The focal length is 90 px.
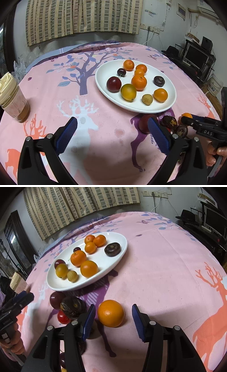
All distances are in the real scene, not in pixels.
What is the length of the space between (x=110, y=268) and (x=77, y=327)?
0.12m

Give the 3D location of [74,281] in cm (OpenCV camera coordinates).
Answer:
(-9.5, -0.6, 19.4)

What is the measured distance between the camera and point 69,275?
17.8cm

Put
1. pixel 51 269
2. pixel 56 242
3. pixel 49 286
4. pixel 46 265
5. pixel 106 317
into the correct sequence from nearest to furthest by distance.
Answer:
pixel 106 317, pixel 49 286, pixel 51 269, pixel 46 265, pixel 56 242

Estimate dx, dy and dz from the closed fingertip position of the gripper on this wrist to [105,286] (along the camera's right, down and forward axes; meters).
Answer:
(-0.019, -0.031, 0.042)

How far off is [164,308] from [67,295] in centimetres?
20.1

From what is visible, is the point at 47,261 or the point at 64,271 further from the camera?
the point at 47,261

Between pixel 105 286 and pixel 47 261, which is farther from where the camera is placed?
pixel 47 261

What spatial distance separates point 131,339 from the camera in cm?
10.1

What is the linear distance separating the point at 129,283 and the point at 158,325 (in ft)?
0.33

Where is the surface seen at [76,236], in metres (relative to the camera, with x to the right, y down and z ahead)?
(-0.226, -0.282, 0.433)

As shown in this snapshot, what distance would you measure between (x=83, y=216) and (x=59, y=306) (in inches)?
44.33

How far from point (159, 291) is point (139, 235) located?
21.8 centimetres

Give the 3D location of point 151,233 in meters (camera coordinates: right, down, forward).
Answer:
(0.131, -0.175, 0.247)

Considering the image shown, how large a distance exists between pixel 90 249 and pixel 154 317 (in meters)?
0.24

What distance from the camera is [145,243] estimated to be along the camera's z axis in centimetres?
21.9

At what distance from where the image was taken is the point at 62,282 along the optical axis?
205mm

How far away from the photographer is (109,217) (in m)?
0.46

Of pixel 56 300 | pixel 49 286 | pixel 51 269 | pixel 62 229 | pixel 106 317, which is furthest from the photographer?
pixel 62 229

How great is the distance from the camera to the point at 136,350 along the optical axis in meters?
0.09

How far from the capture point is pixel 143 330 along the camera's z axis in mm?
70

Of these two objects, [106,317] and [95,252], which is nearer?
[106,317]

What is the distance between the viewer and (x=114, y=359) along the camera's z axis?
88mm

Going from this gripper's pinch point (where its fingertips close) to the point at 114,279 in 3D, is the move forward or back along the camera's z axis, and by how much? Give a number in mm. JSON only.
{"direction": "forward", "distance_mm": 47}

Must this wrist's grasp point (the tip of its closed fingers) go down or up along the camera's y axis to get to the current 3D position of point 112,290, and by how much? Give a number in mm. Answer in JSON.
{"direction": "up", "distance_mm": 24}

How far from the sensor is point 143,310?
0.403 ft

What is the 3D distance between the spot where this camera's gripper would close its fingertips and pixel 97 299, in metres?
0.04
